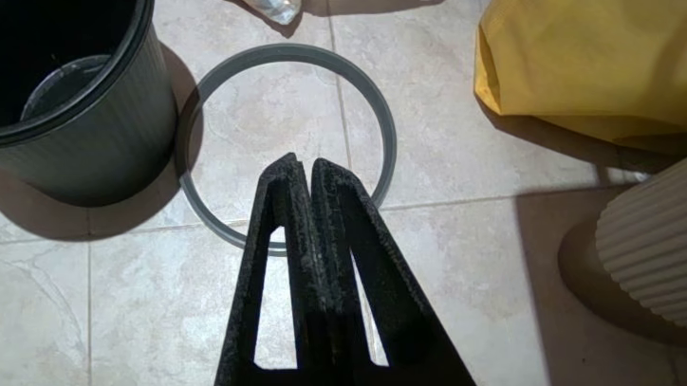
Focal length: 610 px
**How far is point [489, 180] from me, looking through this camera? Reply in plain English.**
The distance from the camera to point [489, 180] is 28.5 inches.

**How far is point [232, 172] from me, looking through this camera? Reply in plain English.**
The distance from the camera to point [232, 172] is 27.7 inches.

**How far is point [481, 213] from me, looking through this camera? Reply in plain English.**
The distance from the camera to point [481, 213] is 28.0 inches.

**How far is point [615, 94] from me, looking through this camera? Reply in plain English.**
The distance from the camera to point [615, 94] is 23.8 inches.

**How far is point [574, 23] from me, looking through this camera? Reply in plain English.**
The distance from the camera to point [574, 23] is 23.3 inches.

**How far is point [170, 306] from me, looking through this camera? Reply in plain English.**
The distance from the camera to point [170, 306] is 25.7 inches.

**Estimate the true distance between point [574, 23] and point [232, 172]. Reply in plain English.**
The vector from point [574, 23] to point [232, 172] has a length of 15.0 inches.

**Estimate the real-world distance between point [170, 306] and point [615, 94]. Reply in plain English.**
The distance of point [170, 306] from point [615, 94] is about 19.5 inches.

